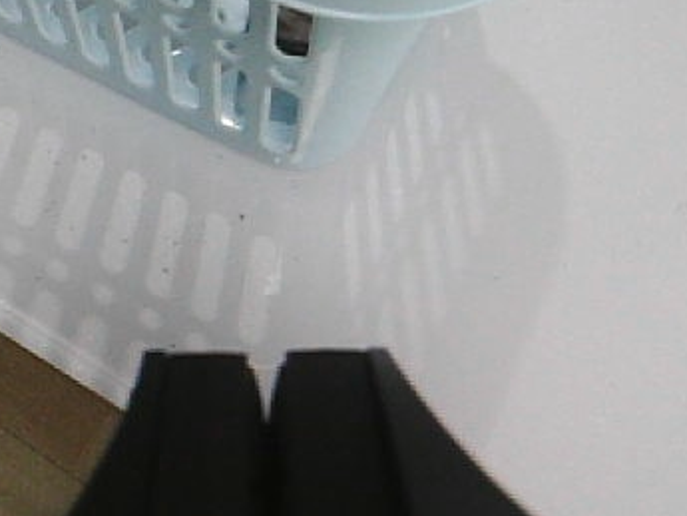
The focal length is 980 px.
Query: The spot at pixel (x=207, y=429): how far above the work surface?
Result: ~25.7 centimetres
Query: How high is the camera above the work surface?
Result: ~35.6 centimetres
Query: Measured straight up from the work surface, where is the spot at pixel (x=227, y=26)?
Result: ~10.1 centimetres
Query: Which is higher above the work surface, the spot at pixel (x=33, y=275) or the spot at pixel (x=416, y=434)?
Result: the spot at pixel (x=416, y=434)
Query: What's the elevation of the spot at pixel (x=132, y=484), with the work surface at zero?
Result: ~26.3 centimetres
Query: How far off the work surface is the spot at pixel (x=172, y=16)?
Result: ~9.6 centimetres
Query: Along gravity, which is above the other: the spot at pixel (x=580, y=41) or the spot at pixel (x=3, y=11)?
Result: the spot at pixel (x=3, y=11)
